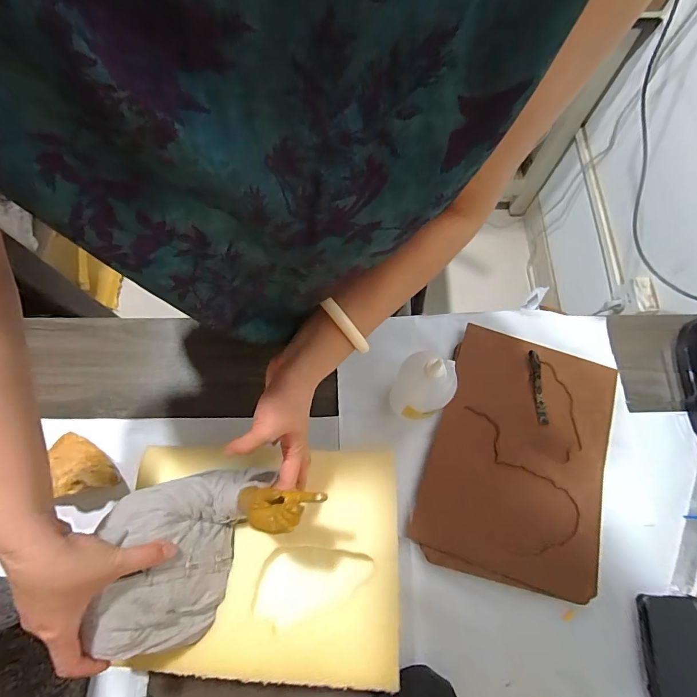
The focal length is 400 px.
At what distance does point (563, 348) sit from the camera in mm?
621

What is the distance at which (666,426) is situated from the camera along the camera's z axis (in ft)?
1.990

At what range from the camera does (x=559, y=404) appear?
593 millimetres

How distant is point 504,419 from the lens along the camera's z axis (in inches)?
23.24

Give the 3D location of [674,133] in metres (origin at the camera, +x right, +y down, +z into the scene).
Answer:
(0.681, -0.450, 0.829)

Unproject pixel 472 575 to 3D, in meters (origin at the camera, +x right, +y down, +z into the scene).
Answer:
(0.169, 0.307, 0.538)

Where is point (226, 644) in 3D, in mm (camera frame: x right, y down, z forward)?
(-136, 328, 442)

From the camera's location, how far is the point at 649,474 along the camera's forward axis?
581mm

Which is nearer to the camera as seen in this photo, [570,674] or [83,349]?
[570,674]

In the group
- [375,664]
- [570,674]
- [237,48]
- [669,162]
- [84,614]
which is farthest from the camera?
[669,162]

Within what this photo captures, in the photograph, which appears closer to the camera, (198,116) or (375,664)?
(198,116)

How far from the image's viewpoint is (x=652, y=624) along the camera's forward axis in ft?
1.695

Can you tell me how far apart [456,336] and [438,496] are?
0.252m

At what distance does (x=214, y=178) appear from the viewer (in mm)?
198

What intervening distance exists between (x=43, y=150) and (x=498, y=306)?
135.9 cm

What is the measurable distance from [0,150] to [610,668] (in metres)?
0.781

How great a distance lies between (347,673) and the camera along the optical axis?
426 millimetres

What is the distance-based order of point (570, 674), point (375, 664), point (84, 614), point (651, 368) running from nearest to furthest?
point (84, 614) → point (375, 664) → point (570, 674) → point (651, 368)

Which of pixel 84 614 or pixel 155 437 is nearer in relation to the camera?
pixel 84 614

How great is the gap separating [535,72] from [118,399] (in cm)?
65.7

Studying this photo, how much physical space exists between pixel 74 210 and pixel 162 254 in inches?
1.99

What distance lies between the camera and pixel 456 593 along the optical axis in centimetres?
53.3

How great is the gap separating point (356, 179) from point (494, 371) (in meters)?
0.464
